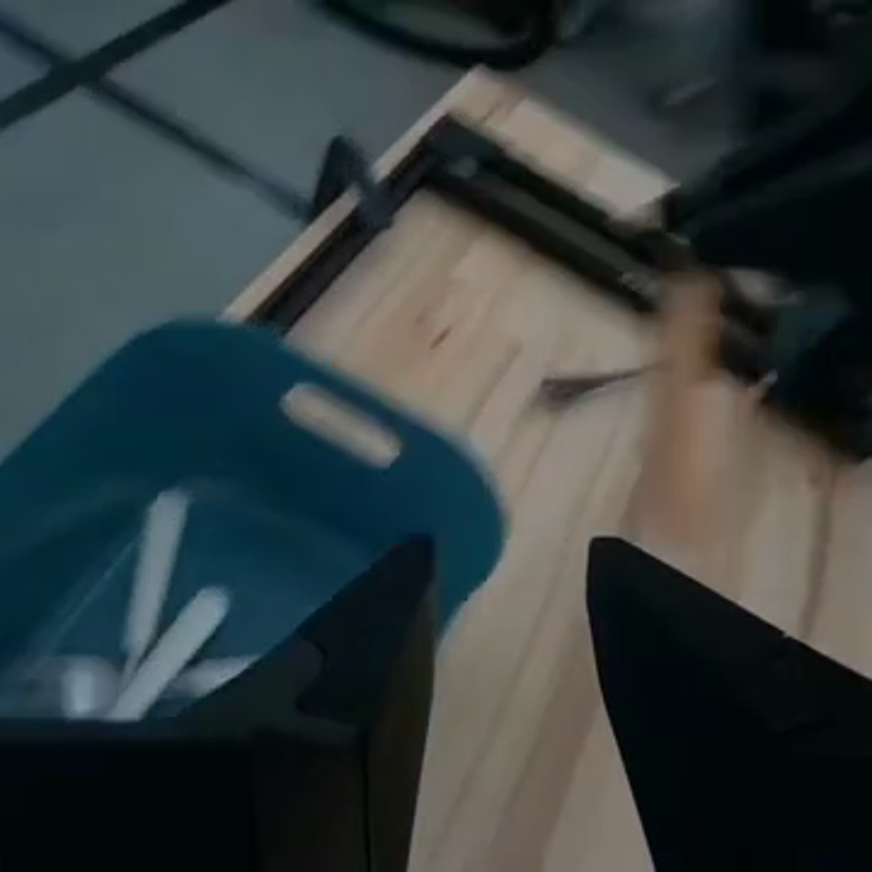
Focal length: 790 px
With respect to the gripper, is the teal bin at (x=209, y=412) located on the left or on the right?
left
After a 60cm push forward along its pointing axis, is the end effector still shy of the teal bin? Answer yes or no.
no
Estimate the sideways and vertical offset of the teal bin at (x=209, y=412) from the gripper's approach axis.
left by 13.4cm and down by 6.4cm
